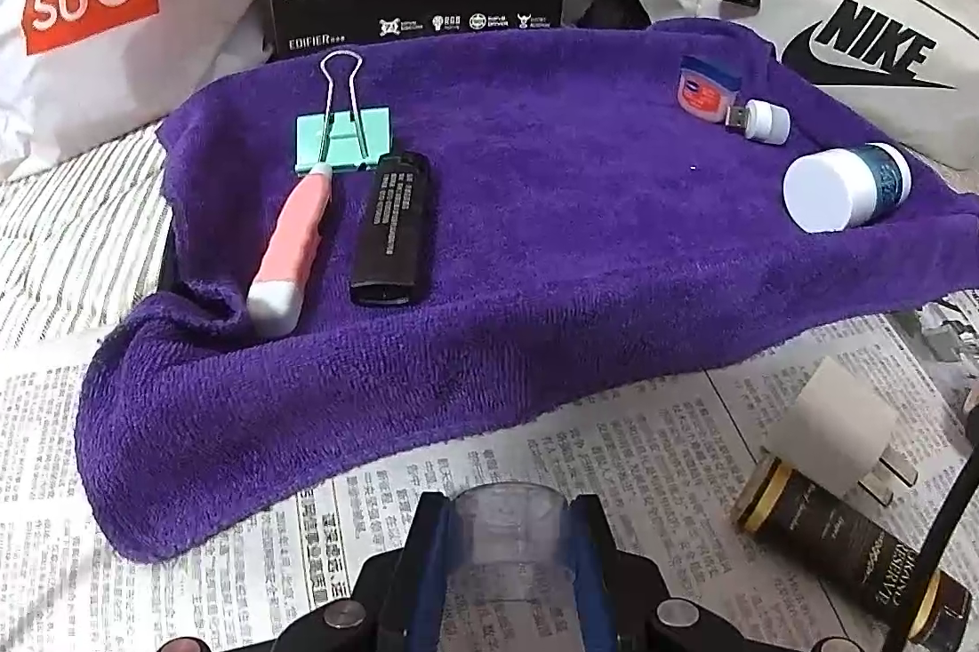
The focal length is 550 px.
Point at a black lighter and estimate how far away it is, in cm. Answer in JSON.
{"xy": [390, 258], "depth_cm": 16.5}
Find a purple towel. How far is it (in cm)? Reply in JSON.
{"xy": [613, 237], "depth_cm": 19.2}
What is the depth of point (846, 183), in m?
0.18
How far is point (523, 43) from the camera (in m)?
0.26
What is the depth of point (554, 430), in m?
0.15
